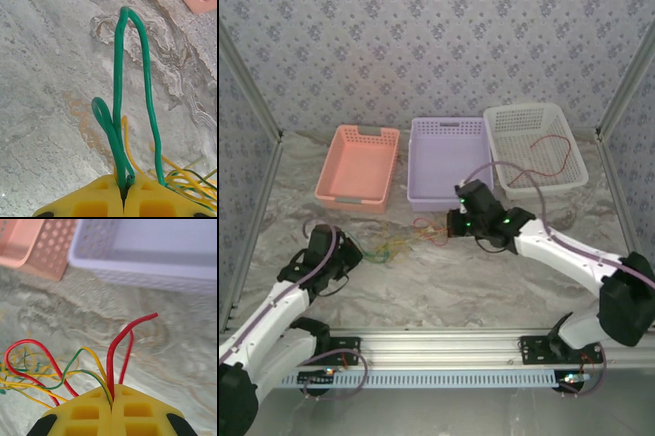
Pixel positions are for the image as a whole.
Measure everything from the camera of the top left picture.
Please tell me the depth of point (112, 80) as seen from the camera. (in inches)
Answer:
6.6 in.
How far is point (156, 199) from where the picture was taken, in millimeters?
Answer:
71 mm.
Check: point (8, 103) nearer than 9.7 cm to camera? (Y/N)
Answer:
N.
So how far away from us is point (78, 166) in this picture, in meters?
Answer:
0.158 m.
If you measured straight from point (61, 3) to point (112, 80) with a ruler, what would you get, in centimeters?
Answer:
6.3 cm.
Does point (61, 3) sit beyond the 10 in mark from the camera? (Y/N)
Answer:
N.
